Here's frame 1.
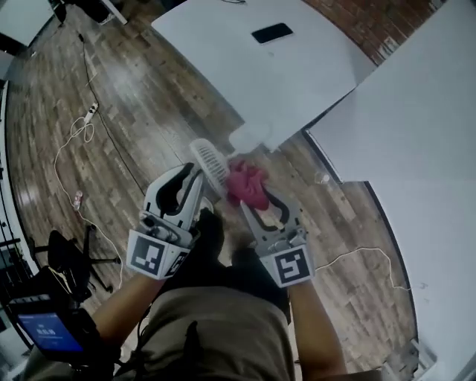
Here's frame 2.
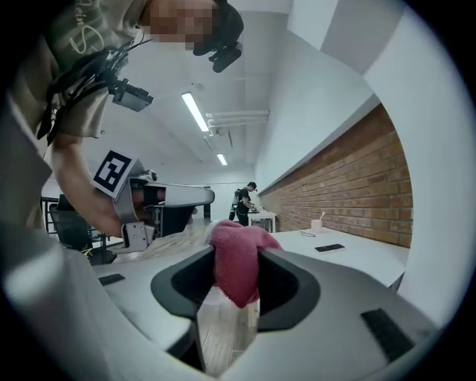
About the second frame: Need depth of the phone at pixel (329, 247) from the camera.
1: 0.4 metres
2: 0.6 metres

1

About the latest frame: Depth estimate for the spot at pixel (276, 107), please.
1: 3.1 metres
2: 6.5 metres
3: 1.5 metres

3

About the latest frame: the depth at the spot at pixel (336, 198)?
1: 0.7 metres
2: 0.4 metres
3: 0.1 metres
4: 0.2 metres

1

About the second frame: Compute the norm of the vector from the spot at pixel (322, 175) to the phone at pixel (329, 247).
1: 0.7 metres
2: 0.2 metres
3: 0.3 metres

1

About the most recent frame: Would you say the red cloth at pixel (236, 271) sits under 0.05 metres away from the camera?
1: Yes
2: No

2

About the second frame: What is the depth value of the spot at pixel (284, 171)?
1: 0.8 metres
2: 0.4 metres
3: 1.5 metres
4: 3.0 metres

3

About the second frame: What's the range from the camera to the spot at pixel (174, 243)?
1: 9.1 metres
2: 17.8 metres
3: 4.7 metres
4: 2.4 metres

4

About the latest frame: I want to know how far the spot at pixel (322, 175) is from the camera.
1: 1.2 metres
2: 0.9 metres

2

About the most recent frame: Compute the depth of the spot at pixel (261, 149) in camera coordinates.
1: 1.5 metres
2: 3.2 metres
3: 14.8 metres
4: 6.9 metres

2

